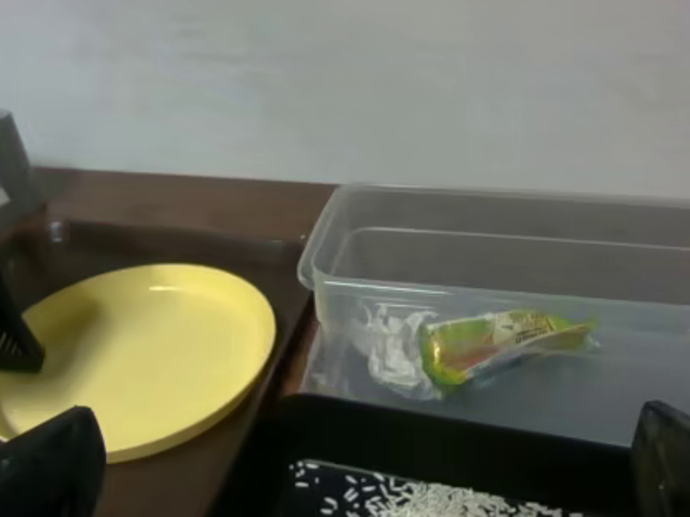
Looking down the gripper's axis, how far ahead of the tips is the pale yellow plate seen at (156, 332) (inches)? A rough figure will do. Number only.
10
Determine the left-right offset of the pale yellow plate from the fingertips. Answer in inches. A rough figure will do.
left 6
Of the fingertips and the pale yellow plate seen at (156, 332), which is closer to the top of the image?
the pale yellow plate seen at (156, 332)
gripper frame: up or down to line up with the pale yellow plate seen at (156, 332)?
down
